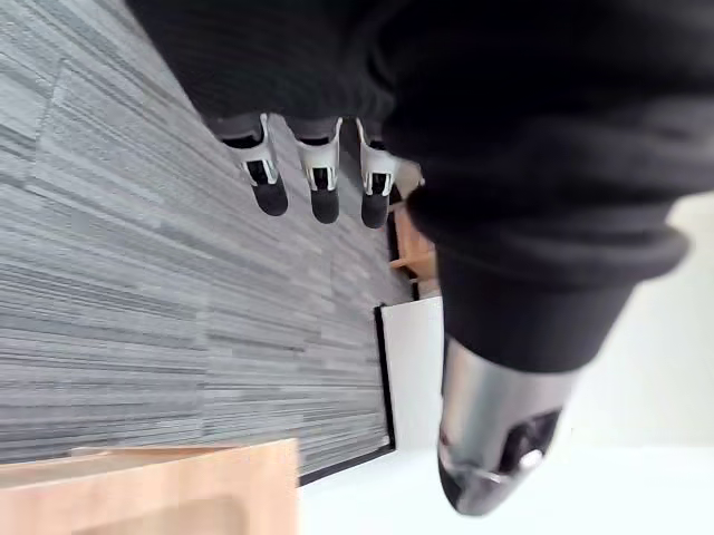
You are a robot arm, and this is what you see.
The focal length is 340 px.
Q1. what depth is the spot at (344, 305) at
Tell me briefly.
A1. Roughly 1488 millimeters.

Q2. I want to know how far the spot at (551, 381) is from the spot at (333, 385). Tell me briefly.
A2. About 1277 millimeters, straight-line.

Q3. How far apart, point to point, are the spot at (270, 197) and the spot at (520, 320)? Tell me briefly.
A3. About 143 millimeters, straight-line.

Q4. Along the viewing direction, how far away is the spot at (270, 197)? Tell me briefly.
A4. It's roughly 174 millimeters from the lens.

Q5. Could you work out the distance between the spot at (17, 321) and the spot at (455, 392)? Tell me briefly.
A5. My estimate is 689 millimeters.

